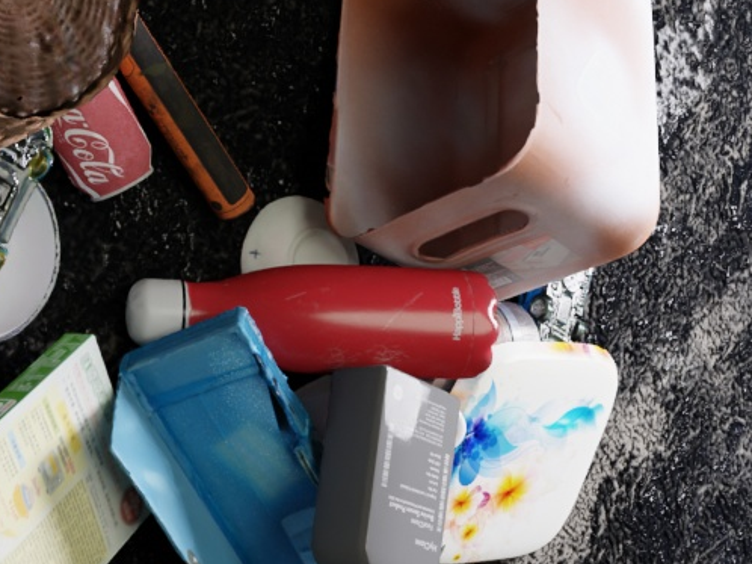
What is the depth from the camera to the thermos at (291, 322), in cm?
90.1
